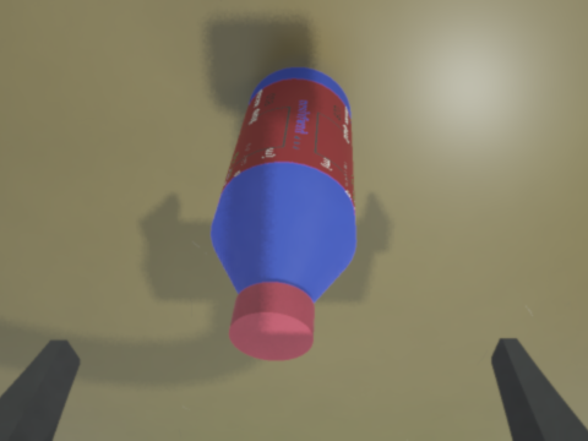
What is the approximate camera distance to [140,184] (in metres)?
0.322

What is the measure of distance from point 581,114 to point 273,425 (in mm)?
481

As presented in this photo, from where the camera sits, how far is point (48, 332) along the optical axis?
0.458 m

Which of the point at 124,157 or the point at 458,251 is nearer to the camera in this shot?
the point at 124,157

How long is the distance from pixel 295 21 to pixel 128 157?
14.5 centimetres

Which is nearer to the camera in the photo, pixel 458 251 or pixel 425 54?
pixel 425 54

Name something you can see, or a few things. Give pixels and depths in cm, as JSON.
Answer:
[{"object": "bottle", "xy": [287, 211], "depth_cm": 17.2}]

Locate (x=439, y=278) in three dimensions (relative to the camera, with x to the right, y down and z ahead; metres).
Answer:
(0.118, 0.047, 0.365)

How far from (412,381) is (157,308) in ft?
0.887

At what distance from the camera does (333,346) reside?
44.0 cm

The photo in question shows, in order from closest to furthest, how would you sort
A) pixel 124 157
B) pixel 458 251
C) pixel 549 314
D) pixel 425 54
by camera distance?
pixel 425 54 < pixel 124 157 < pixel 458 251 < pixel 549 314

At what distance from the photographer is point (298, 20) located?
23.9 centimetres

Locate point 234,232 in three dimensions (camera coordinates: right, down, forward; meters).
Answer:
(-0.023, 0.005, 0.177)

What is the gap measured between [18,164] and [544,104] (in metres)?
0.340

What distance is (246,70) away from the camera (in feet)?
0.852

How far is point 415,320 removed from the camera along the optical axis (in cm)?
40.4

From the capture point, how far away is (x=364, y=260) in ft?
1.171

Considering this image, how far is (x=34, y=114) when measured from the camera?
0.952 feet
